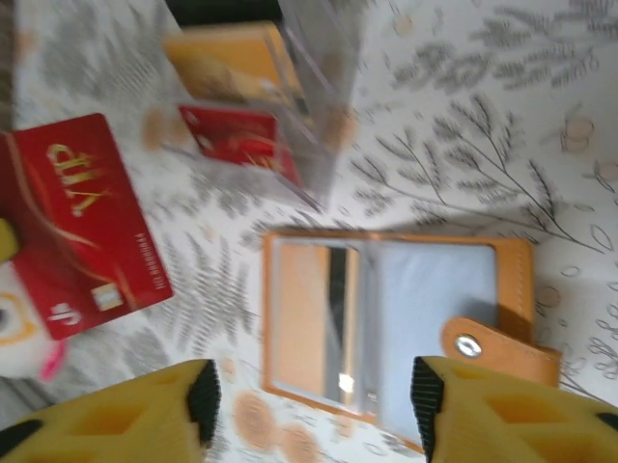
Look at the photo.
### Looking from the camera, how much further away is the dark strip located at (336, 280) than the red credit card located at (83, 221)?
0.055 m

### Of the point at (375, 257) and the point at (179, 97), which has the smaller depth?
the point at (375, 257)

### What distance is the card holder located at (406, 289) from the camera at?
0.184 m

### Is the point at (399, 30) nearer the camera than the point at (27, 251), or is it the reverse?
the point at (27, 251)

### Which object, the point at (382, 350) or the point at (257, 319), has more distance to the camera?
the point at (257, 319)

